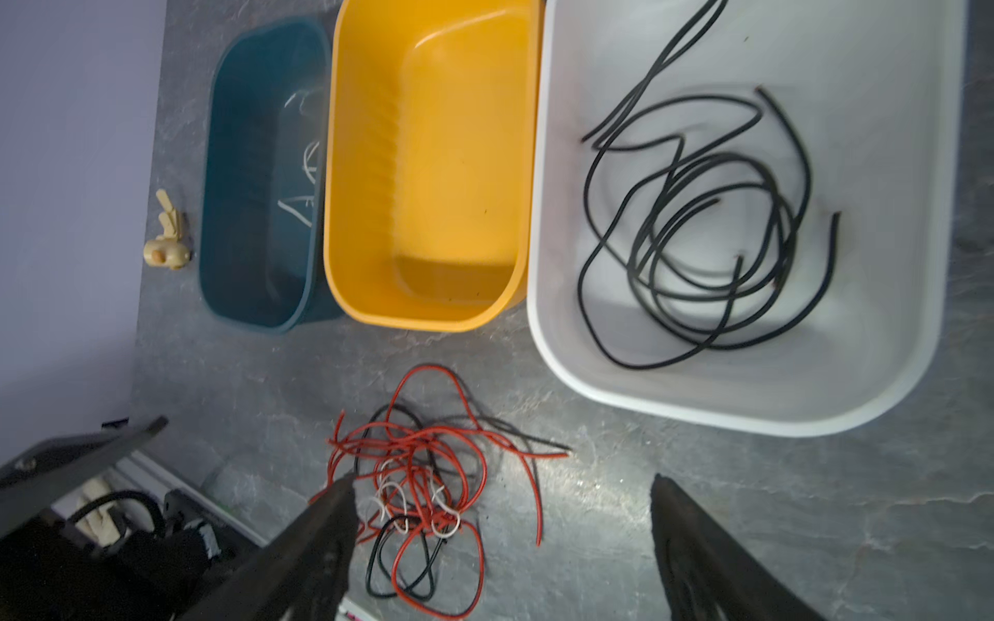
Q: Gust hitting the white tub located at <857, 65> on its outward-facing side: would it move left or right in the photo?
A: Left.
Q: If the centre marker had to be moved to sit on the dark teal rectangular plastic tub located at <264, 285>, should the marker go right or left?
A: Left.
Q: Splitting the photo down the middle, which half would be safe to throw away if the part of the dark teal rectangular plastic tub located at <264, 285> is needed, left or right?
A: Right.
